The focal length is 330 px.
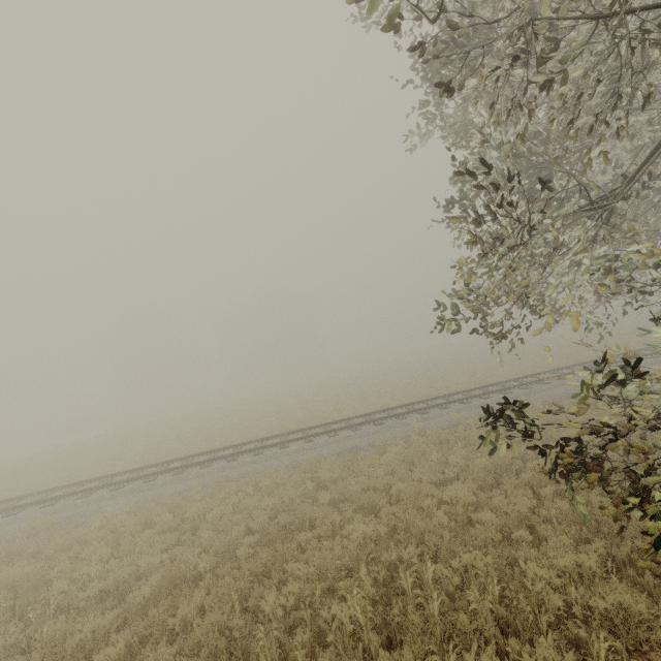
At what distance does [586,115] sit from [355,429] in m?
12.7

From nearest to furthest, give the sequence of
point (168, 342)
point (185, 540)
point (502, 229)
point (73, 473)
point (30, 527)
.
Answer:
point (502, 229) < point (185, 540) < point (30, 527) < point (73, 473) < point (168, 342)

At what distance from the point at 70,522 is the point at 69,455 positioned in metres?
15.7

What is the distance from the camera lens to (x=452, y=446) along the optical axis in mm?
11227

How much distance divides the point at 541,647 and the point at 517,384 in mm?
14281

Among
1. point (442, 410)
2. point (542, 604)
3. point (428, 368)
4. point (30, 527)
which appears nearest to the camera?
point (542, 604)

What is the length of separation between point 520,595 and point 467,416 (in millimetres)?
9878

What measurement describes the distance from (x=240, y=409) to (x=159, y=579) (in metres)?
24.1

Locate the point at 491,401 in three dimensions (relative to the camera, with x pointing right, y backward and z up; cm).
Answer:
(738, -1519, -325)

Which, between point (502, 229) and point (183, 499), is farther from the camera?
point (183, 499)

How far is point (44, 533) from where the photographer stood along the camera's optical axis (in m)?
10.1

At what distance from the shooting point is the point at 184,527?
9391mm

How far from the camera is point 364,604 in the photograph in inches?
203

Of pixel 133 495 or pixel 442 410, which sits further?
pixel 442 410

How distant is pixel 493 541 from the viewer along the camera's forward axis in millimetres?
6531

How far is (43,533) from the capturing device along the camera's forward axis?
10.1 meters

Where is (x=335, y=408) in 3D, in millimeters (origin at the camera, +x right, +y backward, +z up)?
(294, -20906, -4933)

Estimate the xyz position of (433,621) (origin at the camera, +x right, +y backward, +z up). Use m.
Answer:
(1.44, -4.62, -4.07)

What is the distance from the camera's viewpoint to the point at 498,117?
3.48 metres

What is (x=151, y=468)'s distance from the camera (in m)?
14.8
